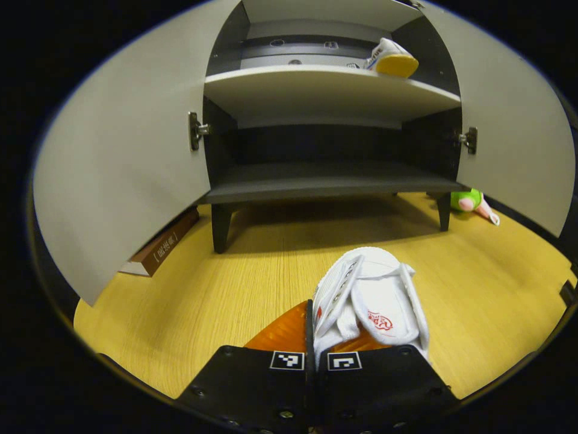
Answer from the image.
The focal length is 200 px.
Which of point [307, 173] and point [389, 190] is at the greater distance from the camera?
point [307, 173]
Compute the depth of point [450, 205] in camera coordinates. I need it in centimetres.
25.3
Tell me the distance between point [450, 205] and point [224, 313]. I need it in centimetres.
39.8
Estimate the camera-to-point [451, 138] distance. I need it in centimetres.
22.6
